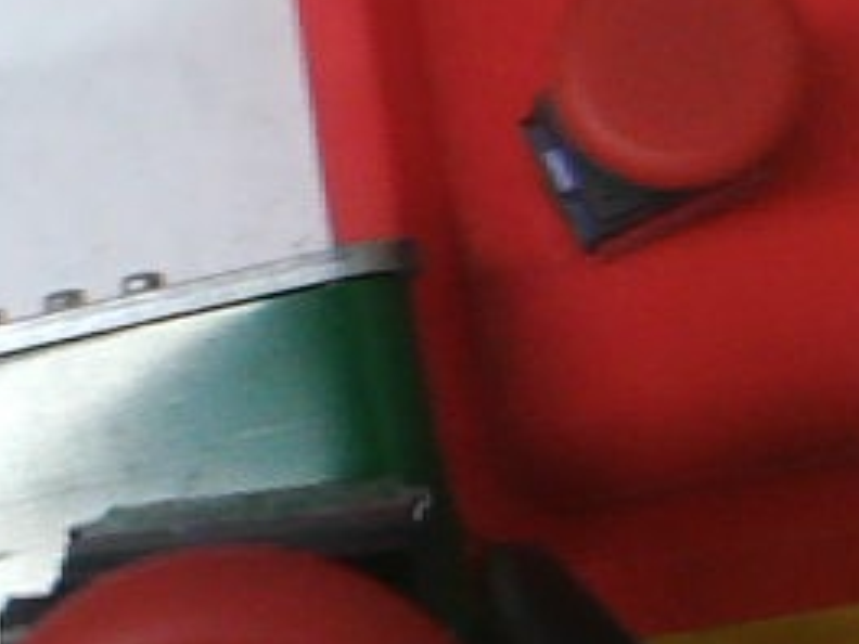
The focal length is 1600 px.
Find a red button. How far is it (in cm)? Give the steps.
Position in the image: (681, 40)
Edge pixels: (558, 66), (802, 66)
Span in pixels = 802 - 558 = 244 px
Actual span ~ 3.5 cm
Distance = focal length * actual span / span in pixels = 1600 * 3.5 / 244 = 23.0 cm
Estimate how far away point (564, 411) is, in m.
0.31
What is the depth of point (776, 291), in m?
0.31
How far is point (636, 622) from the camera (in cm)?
27.2
